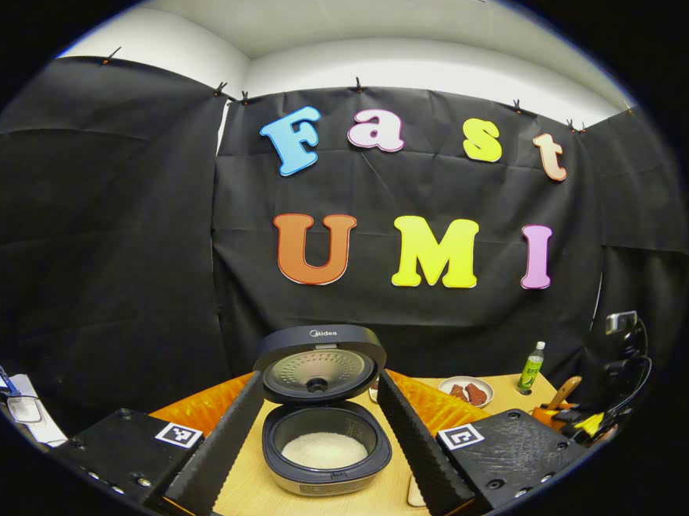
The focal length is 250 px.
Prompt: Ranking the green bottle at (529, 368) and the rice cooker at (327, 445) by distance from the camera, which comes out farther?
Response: The green bottle.

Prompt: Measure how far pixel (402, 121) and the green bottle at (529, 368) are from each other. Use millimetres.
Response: 1126 mm.

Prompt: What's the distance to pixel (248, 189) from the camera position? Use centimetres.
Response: 93.5 cm.

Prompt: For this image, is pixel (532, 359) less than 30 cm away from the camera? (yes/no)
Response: No.

